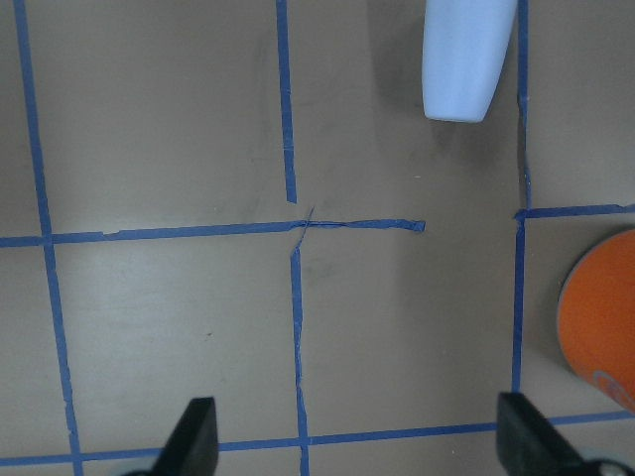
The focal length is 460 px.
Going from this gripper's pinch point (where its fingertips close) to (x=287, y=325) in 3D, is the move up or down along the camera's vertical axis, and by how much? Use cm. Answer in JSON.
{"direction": "down", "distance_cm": 3.1}

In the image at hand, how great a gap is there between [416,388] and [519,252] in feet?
0.591

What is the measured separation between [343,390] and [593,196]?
33.1 centimetres

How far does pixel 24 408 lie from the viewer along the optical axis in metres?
0.470

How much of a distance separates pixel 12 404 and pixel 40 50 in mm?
353

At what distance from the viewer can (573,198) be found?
47.8 centimetres

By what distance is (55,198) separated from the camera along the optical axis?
448 millimetres

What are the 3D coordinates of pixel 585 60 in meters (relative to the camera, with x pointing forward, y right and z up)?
(0.463, 0.270, 0.181)

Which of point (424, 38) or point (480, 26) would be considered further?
point (424, 38)

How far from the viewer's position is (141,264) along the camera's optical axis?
46.0cm

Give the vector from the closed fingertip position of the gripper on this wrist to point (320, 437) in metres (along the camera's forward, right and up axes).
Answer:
(0.333, -0.010, -0.155)

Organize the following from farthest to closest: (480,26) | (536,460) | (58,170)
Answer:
(58,170), (480,26), (536,460)

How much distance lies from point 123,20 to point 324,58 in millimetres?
193

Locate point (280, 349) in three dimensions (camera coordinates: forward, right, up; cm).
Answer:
(47.9, -4.0, -11.4)

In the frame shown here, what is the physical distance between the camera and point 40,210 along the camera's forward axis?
449 mm

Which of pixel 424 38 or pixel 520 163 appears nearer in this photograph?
pixel 424 38

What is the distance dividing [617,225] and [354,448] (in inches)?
14.42

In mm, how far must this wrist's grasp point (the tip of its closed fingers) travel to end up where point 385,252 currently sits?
321

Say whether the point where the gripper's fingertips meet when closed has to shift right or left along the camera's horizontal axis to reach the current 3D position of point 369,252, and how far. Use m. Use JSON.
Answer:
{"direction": "right", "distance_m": 0.040}

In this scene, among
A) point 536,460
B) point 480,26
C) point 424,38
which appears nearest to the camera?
point 536,460

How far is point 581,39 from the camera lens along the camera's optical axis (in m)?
0.461

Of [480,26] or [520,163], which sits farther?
[520,163]

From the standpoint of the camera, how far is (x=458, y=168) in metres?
0.469

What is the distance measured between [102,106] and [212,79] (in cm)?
10.8

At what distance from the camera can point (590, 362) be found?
43.1 cm

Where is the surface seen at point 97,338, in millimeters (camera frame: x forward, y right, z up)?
(466, -224, -100)

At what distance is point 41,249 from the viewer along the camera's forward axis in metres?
0.453
